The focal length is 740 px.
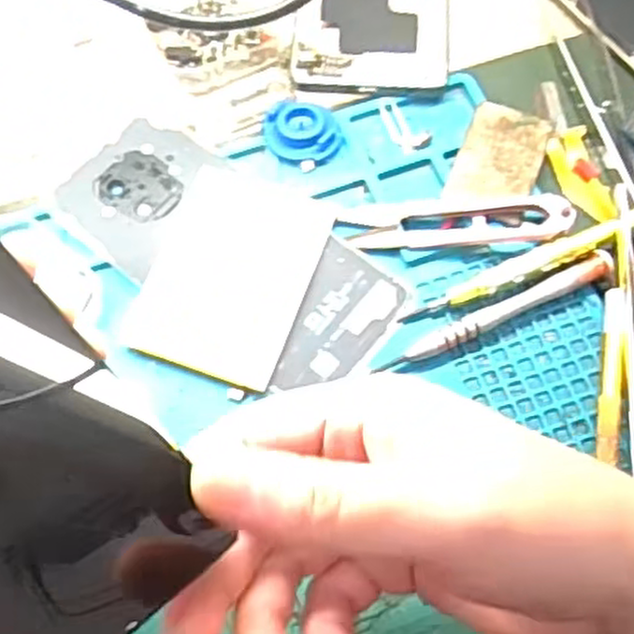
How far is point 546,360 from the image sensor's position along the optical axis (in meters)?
0.31

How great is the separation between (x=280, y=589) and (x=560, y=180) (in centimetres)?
23.5

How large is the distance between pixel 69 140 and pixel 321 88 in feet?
0.42

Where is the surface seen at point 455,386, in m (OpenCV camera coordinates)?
(0.057, 0.030, 0.304)

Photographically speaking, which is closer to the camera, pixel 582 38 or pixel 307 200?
pixel 307 200

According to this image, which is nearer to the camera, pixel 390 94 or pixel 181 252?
pixel 181 252

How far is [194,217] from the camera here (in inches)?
13.30

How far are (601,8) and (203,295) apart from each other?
256 mm

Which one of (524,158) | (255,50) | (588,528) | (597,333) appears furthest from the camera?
(255,50)

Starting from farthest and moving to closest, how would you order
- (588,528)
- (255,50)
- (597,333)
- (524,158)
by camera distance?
(255,50) > (524,158) > (597,333) > (588,528)

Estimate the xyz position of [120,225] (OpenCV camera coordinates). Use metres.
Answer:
(-0.088, -0.039, 0.334)

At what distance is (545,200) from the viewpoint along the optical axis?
330 millimetres

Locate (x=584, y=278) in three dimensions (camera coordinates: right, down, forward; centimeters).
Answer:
(11.1, -1.5, 31.7)

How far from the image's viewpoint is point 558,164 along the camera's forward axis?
355 millimetres

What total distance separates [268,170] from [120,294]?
0.09 metres

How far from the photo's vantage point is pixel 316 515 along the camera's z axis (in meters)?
0.16

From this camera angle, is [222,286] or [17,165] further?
[17,165]

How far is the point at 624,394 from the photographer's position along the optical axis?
294 mm

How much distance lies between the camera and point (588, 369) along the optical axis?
0.30m

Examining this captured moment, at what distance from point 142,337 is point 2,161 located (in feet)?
0.41

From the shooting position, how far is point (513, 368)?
308 mm

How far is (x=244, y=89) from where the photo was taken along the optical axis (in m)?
0.39

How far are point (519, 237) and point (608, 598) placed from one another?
0.592 feet
